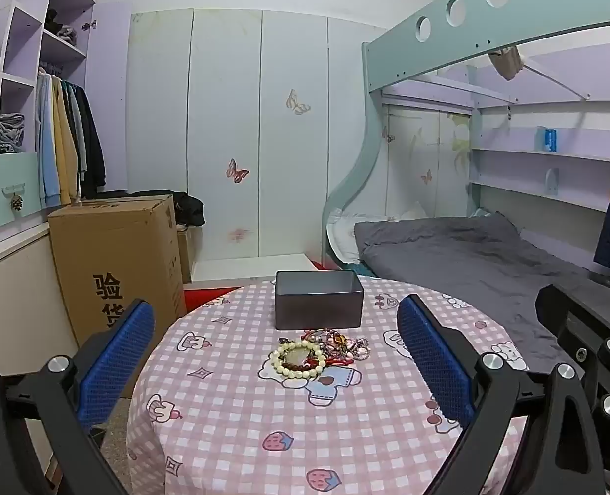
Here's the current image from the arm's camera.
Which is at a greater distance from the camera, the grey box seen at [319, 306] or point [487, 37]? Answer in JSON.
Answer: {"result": "point [487, 37]"}
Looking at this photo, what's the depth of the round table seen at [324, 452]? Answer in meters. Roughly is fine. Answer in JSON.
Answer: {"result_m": 0.26}
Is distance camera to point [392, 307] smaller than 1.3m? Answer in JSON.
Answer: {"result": true}
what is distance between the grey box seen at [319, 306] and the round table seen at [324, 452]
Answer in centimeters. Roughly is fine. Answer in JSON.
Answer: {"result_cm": 25}
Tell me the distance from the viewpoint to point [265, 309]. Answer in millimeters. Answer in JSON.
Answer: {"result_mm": 553}
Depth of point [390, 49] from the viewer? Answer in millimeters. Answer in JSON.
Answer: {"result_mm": 1268}
